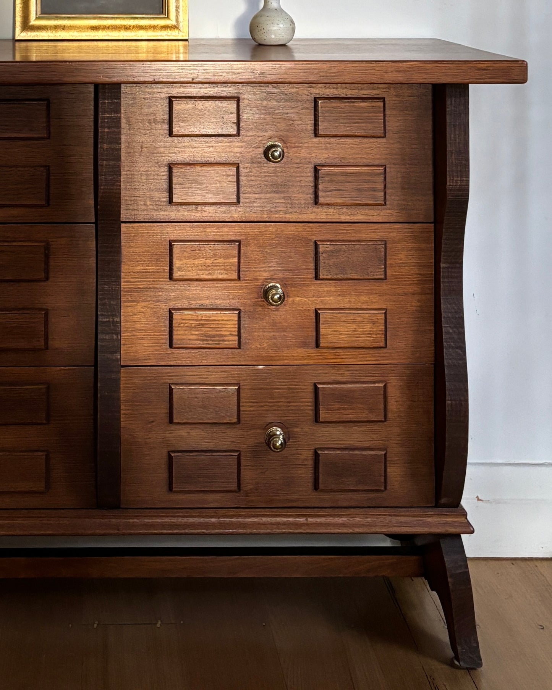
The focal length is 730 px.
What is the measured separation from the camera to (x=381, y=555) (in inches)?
53.4

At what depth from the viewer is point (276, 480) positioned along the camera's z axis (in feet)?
4.10

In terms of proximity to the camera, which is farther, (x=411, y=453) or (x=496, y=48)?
(x=496, y=48)

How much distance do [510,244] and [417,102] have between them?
0.58 m

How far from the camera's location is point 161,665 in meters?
1.25

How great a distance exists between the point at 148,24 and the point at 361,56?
1.76 feet

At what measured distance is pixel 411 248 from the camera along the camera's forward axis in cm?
122

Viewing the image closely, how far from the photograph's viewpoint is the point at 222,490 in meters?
1.25

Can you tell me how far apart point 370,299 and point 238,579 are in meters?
0.72

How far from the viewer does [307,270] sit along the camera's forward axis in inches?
47.8

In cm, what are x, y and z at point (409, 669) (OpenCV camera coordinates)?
(23, 55, 124)

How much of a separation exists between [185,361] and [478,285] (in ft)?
2.55

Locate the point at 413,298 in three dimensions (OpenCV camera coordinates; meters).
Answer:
(0.23, -0.08, 1.23)

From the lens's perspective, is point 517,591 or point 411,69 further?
point 517,591

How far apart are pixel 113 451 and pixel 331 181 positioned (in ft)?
1.89

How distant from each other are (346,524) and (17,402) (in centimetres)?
59

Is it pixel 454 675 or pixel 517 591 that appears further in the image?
pixel 517 591

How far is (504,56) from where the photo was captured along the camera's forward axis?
1.17 metres

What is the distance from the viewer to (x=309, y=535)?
5.58ft

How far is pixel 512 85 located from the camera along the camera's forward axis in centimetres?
164

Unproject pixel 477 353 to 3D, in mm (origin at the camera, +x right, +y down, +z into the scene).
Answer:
(468, 20, 1690)
